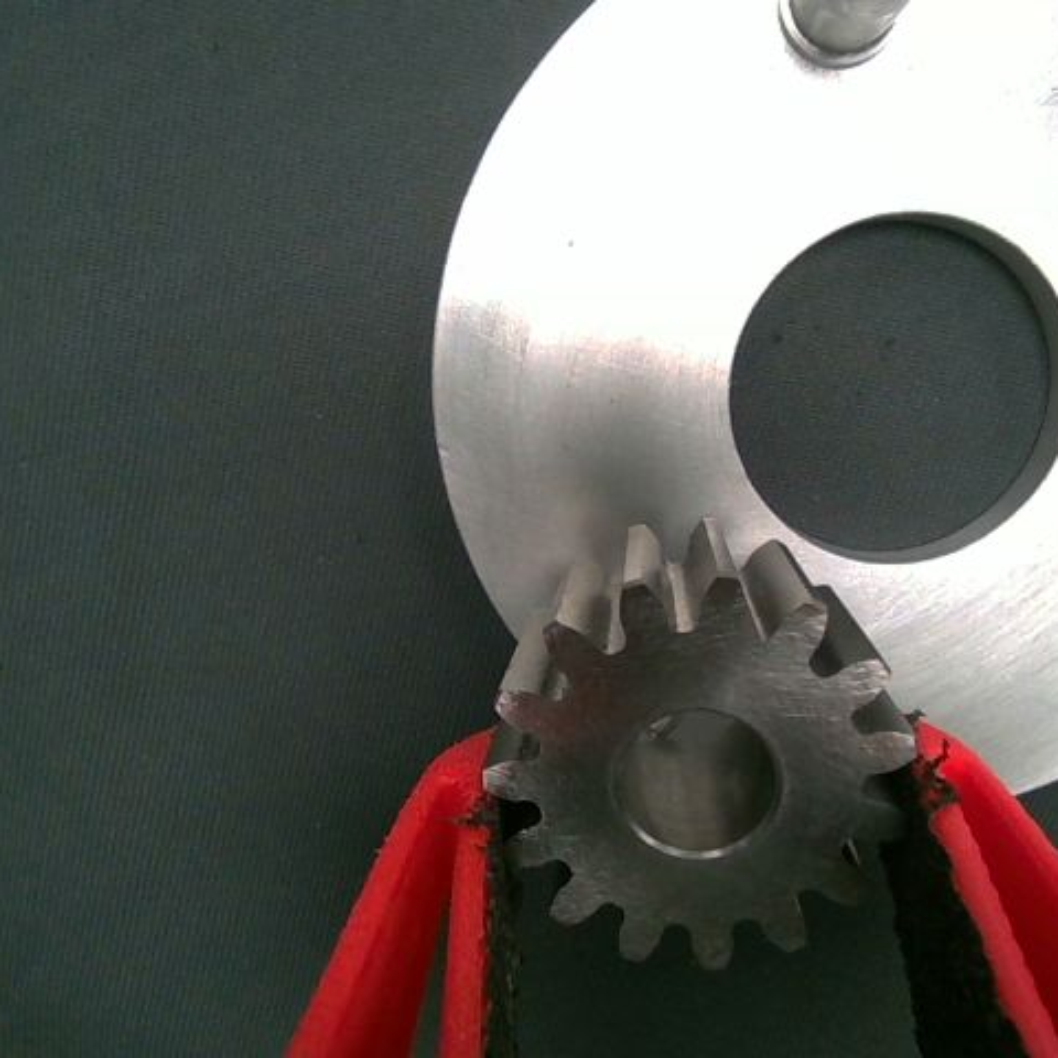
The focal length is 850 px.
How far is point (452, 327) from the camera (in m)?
0.124
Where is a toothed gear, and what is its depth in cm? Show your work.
Location: (759, 677)
Edges: (515, 659), (880, 837)
Apparent size = √((880 - 515)² + (837 - 659)²) = 406 px
Real size ≈ 3.9 cm
Depth = focal length · real size / apparent size = 850 · 3.9 / 406 = 8.2 cm
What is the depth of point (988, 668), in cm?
13.4
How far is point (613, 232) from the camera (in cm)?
12.0
